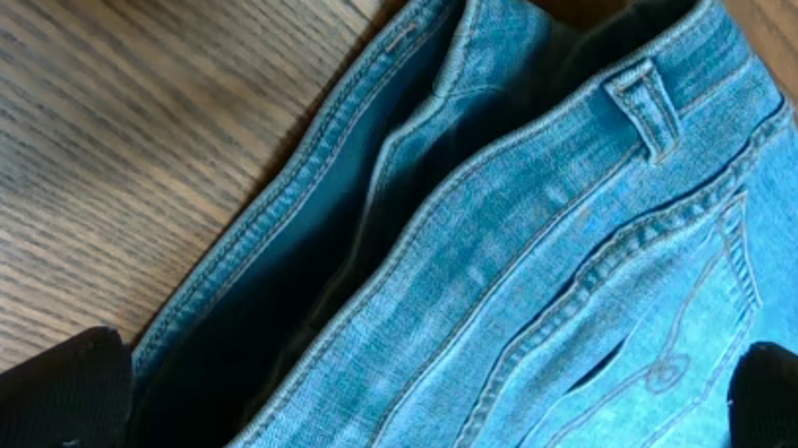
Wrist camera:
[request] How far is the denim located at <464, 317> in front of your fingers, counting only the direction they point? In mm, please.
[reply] 68 millimetres
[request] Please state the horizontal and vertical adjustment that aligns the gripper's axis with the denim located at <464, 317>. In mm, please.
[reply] right: 9 millimetres / down: 51 millimetres
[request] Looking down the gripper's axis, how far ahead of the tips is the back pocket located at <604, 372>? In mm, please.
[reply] 108 millimetres
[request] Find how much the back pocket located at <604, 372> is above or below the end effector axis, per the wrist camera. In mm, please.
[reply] down: 114 millimetres
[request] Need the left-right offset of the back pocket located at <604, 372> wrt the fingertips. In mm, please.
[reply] right: 65 millimetres
